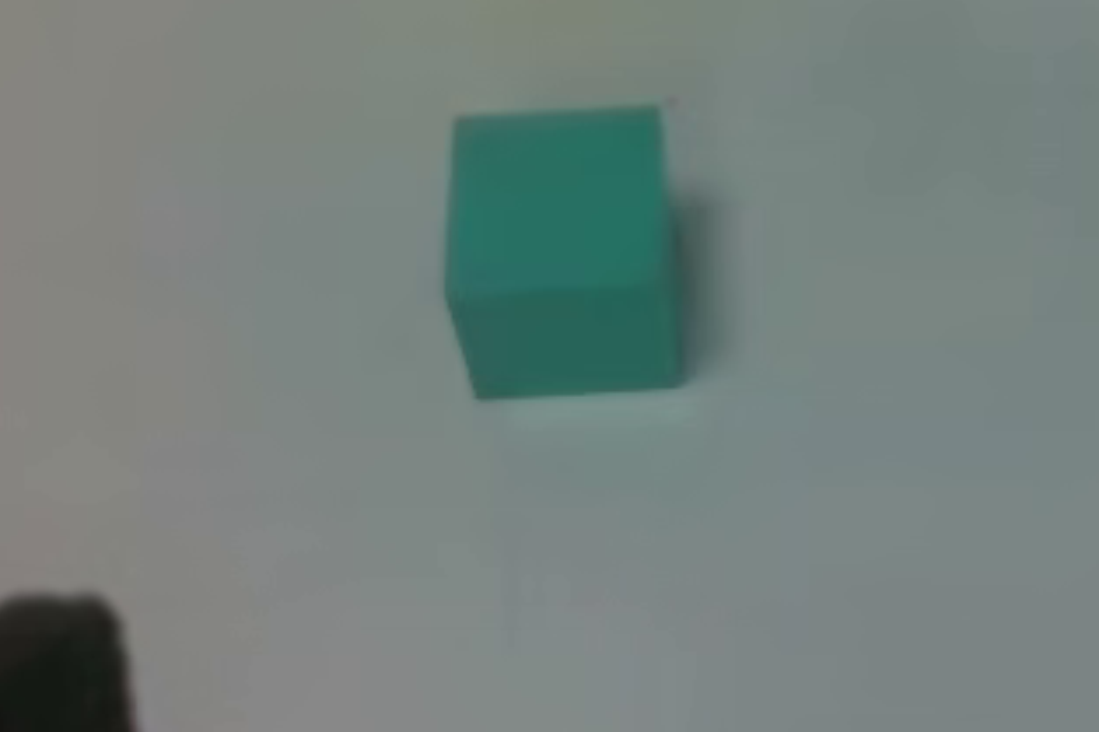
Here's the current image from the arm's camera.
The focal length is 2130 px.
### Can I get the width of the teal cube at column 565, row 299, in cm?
4.0 cm

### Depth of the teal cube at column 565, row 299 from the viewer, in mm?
374 mm

